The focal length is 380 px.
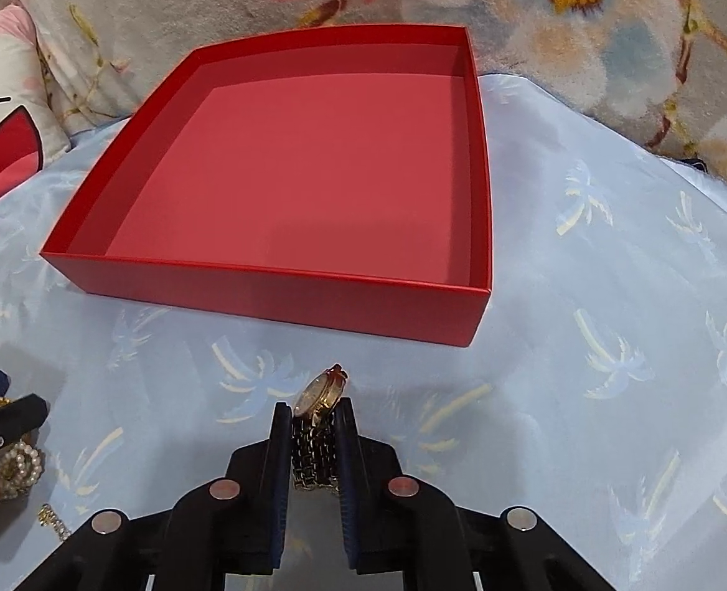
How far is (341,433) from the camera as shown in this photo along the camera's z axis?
0.094m

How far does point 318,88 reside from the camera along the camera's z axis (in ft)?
0.946

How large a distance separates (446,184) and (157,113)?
0.765 feet

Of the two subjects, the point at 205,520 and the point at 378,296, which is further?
the point at 378,296

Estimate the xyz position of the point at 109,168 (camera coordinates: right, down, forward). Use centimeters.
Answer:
(-17.7, -9.5, 22.0)

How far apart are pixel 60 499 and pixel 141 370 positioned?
0.260 ft

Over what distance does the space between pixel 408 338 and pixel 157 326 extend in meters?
0.131

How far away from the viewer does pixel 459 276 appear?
18.6 cm

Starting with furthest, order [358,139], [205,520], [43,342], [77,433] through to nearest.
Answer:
[358,139] → [43,342] → [77,433] → [205,520]

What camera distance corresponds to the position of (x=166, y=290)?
175mm

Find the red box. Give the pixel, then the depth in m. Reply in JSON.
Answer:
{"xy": [287, 300], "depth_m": 0.161}

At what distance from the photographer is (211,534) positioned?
0.056 metres

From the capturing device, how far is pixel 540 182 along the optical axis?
0.208 metres

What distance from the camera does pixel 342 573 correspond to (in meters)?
0.108

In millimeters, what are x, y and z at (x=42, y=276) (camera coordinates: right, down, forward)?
(-246, -20, 222)

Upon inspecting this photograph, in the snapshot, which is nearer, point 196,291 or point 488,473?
point 488,473

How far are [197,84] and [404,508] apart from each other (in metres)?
0.369

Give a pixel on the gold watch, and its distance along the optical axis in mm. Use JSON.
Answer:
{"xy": [322, 400], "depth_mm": 112}

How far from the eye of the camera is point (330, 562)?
0.111m
